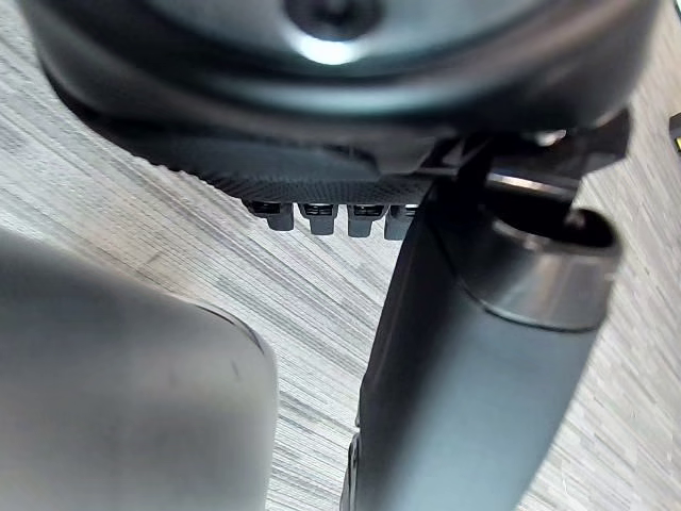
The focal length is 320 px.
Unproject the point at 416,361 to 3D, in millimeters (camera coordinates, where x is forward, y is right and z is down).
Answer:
(59, 12, 17)

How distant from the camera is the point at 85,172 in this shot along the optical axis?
1.680 ft

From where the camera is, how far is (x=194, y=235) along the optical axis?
0.581 metres

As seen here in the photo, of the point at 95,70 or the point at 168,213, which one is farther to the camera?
the point at 168,213

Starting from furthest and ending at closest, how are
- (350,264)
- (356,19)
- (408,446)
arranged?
(350,264)
(408,446)
(356,19)

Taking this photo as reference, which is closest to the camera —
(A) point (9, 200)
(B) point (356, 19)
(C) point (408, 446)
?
(B) point (356, 19)

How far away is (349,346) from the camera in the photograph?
720mm

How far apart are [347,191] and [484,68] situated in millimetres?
40

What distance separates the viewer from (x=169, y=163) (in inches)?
2.36

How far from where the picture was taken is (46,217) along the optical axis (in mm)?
482

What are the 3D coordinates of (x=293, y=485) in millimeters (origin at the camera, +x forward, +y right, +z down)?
(631, -121, 423)

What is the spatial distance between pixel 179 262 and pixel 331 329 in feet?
1.078

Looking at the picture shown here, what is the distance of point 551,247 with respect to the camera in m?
0.046

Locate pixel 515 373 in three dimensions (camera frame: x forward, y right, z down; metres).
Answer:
(0.053, 0.027, 0.017)

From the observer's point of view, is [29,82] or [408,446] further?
[29,82]

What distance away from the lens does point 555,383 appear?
5.3 centimetres

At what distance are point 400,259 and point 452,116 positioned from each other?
0.029 metres

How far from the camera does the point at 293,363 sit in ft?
2.148

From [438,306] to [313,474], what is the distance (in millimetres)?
731

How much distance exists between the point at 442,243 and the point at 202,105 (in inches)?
1.67

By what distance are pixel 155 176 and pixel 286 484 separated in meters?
0.631

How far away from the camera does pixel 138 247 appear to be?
1.761ft
